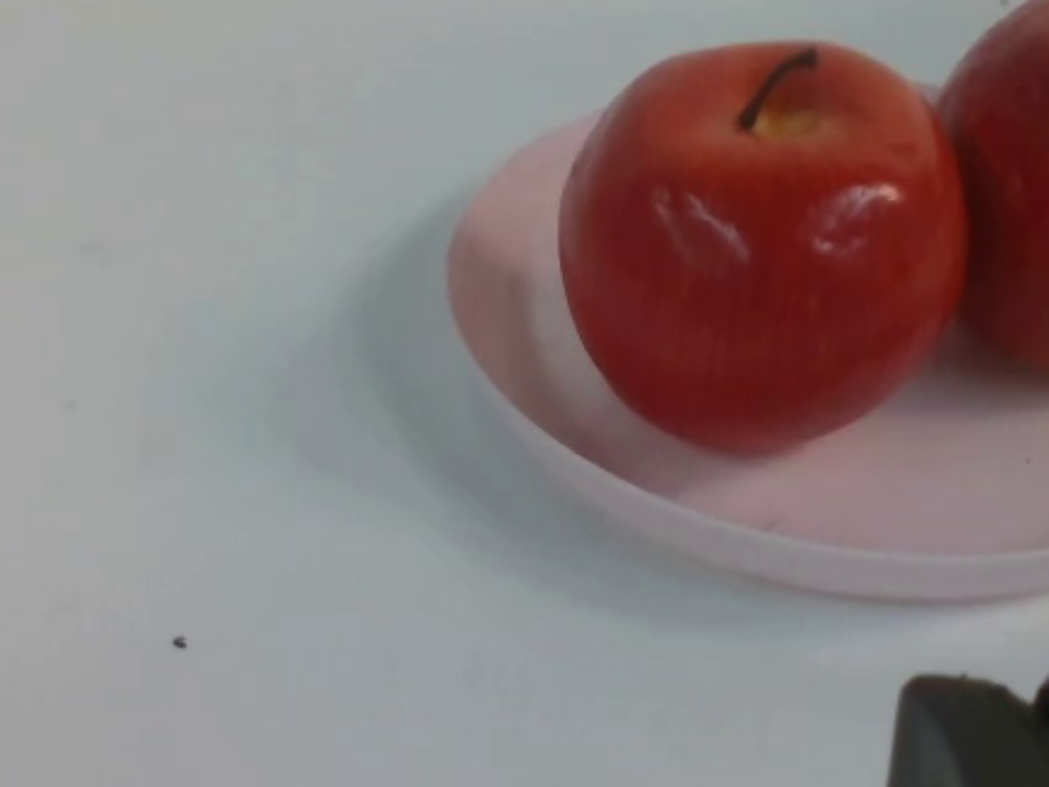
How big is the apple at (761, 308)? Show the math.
True size ≈ 8.0 cm
Edges: (761, 45), (761, 453)
Apparent size = 453 − 45 = 408 px
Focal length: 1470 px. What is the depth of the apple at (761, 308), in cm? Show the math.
Depth = focal length × true size / apparent size = 1470 × 8.0 / 408 = 28.8 cm
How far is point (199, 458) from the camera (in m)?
0.32
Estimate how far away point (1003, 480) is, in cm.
30.5
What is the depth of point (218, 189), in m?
0.40
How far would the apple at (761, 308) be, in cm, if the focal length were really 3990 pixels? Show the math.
Depth = focal length × true size / apparent size = 3990 × 8.0 / 408 = 78.2 cm
